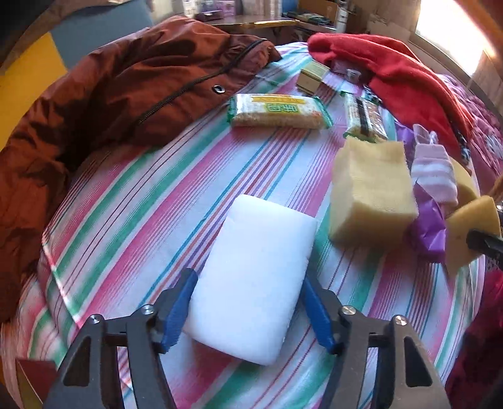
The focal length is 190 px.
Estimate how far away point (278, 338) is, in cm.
9.2
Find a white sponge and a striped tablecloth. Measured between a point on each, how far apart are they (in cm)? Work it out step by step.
White sponge: pixel (254, 277), depth ≈ 10.6 cm
Striped tablecloth: pixel (132, 226), depth ≈ 14.1 cm
Gap in the image plane ≈ 10.2 cm
Depth gap = 14.1 − 10.6 = 3.5 cm
Straight-line distance = √(gap in the image plane² + depth gap²) = √(10.2² + 3.5²) = 10.8 cm
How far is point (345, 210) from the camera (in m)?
0.116
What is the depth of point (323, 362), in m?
0.096
